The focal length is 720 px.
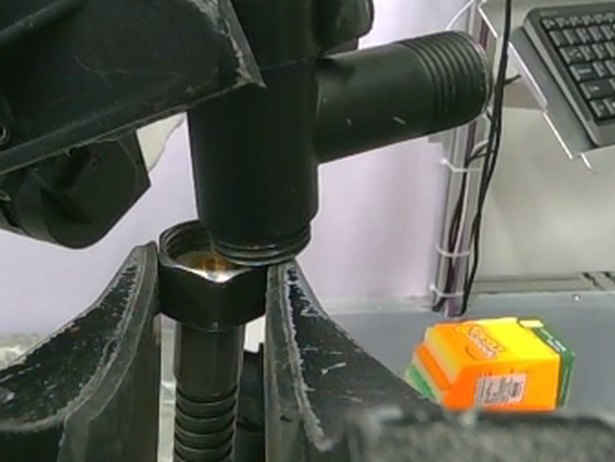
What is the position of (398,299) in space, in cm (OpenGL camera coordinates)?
(11.3, -8.5, -92.4)

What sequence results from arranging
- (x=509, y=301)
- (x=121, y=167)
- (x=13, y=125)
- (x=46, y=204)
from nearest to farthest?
(x=13, y=125), (x=46, y=204), (x=121, y=167), (x=509, y=301)

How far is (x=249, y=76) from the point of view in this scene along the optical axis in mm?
108

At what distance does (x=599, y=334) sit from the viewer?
2.896ft

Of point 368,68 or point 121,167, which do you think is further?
point 121,167

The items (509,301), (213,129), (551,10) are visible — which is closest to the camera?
(213,129)

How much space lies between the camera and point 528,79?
657 millimetres

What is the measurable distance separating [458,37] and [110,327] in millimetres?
89

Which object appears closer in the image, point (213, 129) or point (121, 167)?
point (213, 129)

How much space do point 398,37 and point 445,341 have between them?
34.2cm

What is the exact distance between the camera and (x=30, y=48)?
13.7 centimetres

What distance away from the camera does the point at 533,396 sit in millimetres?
716

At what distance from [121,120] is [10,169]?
0.034m

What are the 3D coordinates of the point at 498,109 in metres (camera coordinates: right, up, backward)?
(0.205, 0.132, -0.782)

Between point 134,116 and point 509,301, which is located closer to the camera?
point 134,116

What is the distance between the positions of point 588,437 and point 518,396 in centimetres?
71.7

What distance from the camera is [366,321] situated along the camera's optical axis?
0.875 metres

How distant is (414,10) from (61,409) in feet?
2.608

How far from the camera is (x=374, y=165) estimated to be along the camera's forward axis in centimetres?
86.3

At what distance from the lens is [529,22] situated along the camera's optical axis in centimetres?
67.1

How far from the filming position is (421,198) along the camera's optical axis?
2.918 feet

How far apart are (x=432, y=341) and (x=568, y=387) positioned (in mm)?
137

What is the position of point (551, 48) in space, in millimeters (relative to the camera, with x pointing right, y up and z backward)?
(224, 168, -666)
